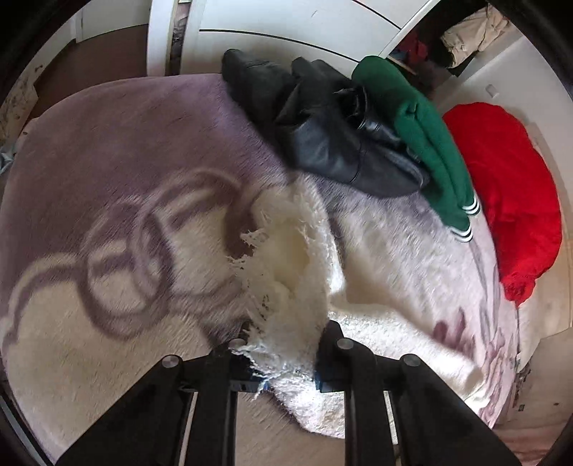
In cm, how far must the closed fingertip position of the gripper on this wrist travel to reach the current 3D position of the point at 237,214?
7.4

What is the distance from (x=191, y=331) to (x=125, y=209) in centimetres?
9.8

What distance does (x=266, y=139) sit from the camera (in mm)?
193

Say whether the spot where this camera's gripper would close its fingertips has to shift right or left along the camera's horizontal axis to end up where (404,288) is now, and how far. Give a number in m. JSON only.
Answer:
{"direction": "right", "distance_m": 0.119}

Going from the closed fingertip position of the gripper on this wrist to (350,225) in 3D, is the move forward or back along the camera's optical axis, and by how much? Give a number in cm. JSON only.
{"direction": "forward", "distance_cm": 6.9}

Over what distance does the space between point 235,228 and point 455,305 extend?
313mm

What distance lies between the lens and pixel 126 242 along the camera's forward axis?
0.393 feet

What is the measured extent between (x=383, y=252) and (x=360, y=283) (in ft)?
0.154

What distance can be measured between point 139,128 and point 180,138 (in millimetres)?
44

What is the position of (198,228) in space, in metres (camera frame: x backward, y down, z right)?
(-0.145, -0.010, -0.064)

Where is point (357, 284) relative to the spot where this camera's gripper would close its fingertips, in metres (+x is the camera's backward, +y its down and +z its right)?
(-0.050, 0.001, 0.059)

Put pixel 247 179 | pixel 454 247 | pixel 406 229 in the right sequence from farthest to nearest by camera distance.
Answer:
pixel 454 247, pixel 406 229, pixel 247 179

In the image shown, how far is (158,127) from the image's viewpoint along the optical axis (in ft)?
0.496

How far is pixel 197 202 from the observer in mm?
150

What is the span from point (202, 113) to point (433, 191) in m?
0.304

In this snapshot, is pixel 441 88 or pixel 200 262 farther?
pixel 441 88

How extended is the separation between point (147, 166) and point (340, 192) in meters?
0.176

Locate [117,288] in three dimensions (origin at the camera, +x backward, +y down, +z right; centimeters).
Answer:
(-11.0, 3.0, -11.3)

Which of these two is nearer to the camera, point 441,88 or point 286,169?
point 286,169

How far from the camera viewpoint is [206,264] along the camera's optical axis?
0.141 metres

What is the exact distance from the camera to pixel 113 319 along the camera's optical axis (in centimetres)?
10.3

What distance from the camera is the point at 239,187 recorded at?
0.550 feet

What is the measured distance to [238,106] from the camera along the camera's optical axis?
0.636ft

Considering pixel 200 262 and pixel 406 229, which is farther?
pixel 406 229

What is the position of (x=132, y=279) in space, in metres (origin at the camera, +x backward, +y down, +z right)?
(-0.116, 0.024, -0.104)

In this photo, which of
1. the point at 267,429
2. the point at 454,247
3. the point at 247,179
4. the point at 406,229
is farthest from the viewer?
the point at 454,247

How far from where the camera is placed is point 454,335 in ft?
0.749
